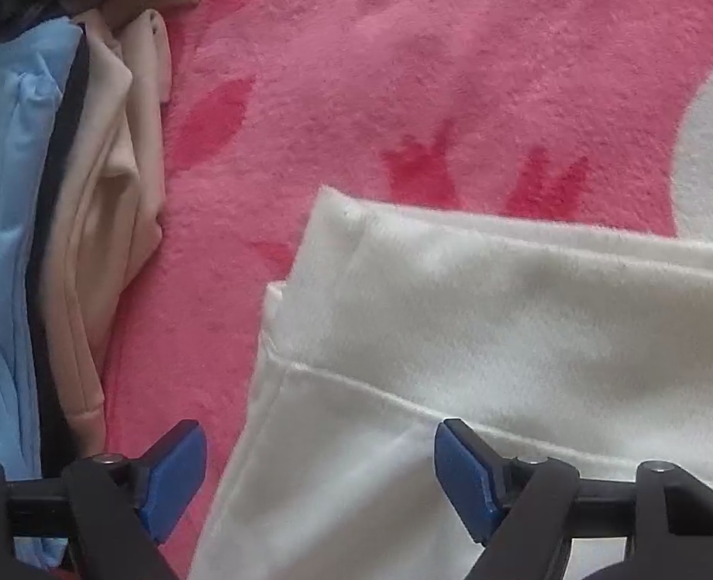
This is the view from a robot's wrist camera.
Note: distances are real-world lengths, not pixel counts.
The Euclidean distance from point 579,285 to point 32,361 measures 229 mm.
The camera is separated from point 579,285 by 163 mm.
The depth of point 389,152 is 221 mm.
The depth at point 413,118 is 219 mm.
Looking at point 75,331 and point 418,370, what sits nearer the lens is point 418,370.
